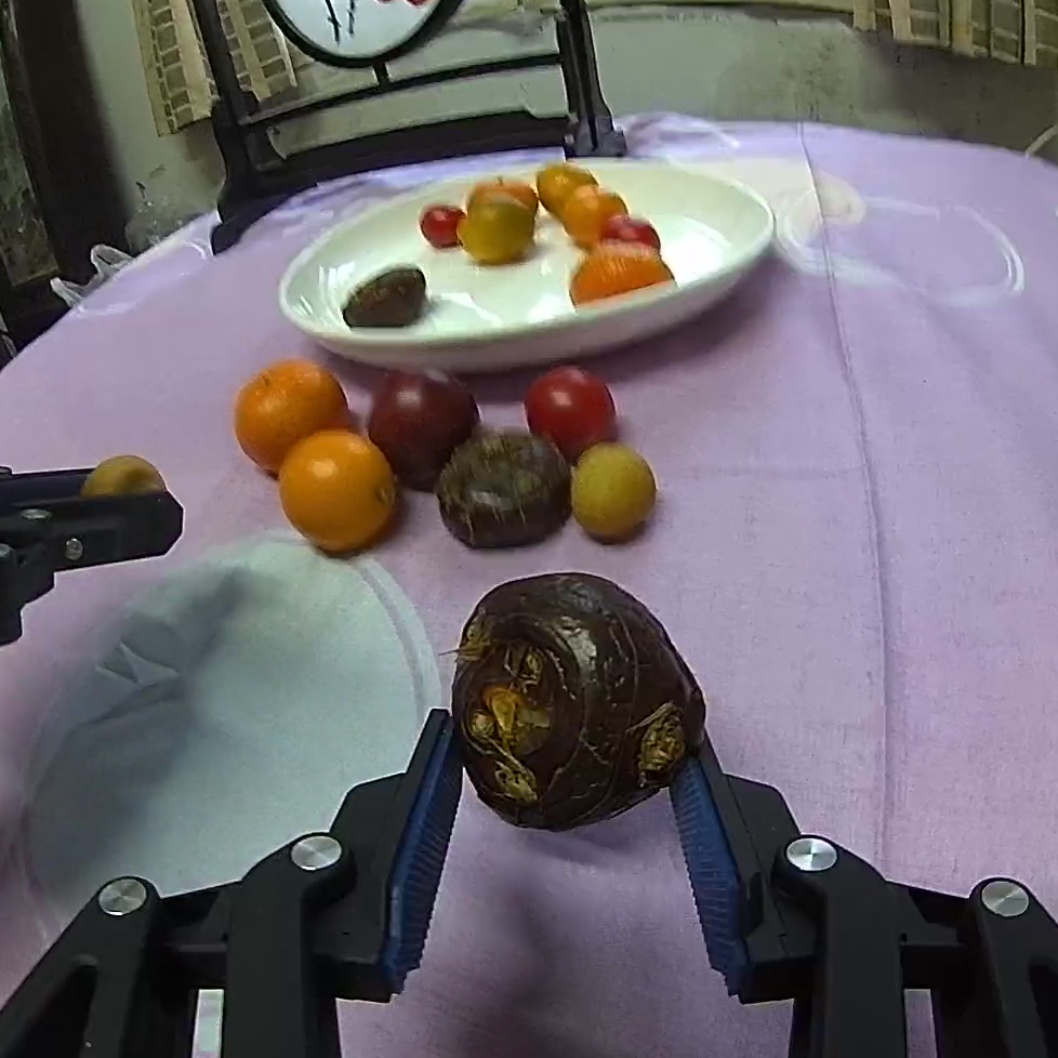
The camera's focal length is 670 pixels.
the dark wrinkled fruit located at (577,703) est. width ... 4 centimeters
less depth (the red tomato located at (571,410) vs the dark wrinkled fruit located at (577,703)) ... the dark wrinkled fruit
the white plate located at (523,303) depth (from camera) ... 30 centimeters
